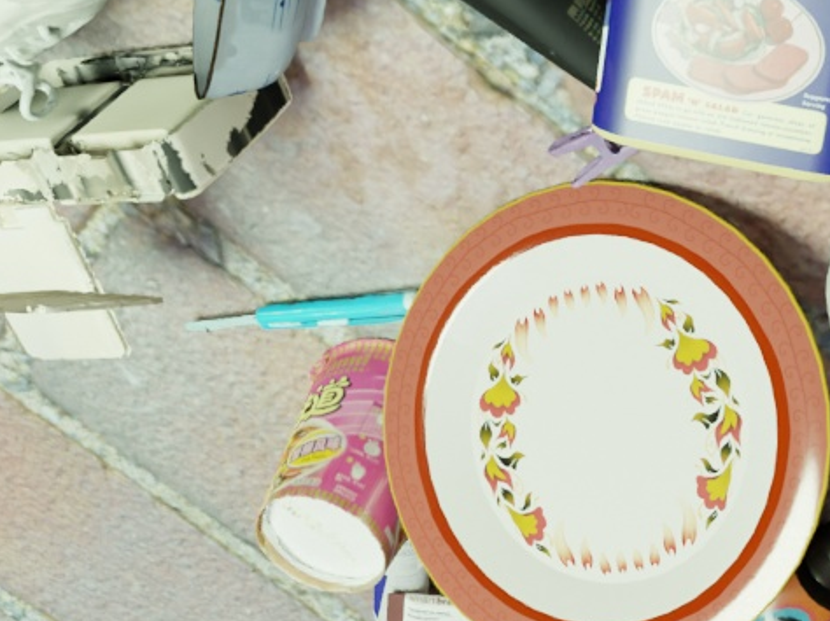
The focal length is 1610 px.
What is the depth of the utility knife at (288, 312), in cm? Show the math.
Opposite edges: (187, 327), (410, 305)
Real span across the view ~ 11.7 cm
Span in pixels = sqrt((410 - 187)**2 + (327 - 305)**2) = 224 px
Distance from the camera = focal length * real span / span in pixels = 1610 * 11.7 / 224 = 84.1 cm
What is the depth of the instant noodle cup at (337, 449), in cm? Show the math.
Opposite edges: (342, 342), (351, 592)
Real span across the view ~ 13.1 cm
Span in pixels = sqrt((351 - 342)**2 + (592 - 342)**2) = 250 px
Distance from the camera = focal length * real span / span in pixels = 1610 * 13.1 / 250 = 84.4 cm
